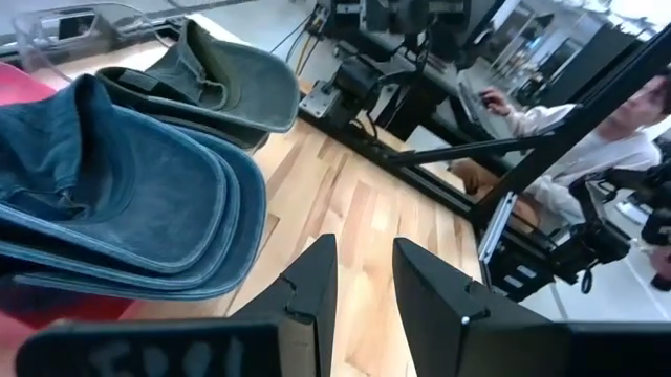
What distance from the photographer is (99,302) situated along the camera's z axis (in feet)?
0.884

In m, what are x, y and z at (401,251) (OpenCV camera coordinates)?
(0.017, 0.017, 0.094)

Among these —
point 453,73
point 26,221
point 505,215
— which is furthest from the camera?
point 453,73

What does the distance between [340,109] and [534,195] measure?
1.168 metres

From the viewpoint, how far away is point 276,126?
39.8 centimetres

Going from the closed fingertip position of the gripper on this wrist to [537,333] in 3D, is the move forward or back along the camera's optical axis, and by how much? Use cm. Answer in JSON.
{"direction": "back", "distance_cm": 6.7}

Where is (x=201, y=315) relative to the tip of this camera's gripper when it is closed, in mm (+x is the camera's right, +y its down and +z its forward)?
(-136, 96, 202)

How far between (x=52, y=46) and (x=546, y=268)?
0.935 meters

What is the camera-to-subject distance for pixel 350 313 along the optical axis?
1.307ft

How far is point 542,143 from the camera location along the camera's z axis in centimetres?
59.9

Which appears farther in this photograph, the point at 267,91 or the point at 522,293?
the point at 522,293

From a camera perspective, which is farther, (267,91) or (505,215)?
(505,215)

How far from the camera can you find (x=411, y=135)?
999 mm

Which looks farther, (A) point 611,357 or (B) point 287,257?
(B) point 287,257

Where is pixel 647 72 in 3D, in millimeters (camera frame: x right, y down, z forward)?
(459, -177, 500)

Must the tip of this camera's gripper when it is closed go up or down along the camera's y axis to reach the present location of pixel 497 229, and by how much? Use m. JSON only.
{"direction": "down", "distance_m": 0.055}

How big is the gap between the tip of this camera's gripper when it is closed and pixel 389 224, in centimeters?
46.3

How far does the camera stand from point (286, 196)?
48.9cm

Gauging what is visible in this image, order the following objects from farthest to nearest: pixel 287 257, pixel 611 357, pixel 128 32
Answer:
pixel 128 32 > pixel 287 257 > pixel 611 357

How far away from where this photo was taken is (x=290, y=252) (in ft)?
1.373

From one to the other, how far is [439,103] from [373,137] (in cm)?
34.7

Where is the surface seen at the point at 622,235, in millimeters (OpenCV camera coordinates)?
(566, 87, 669)

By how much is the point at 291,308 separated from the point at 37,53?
0.548 meters

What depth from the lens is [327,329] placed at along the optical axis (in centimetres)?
7.8

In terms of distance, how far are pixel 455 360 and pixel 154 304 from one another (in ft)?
0.996

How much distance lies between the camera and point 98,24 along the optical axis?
508 mm

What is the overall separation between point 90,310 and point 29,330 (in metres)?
0.035
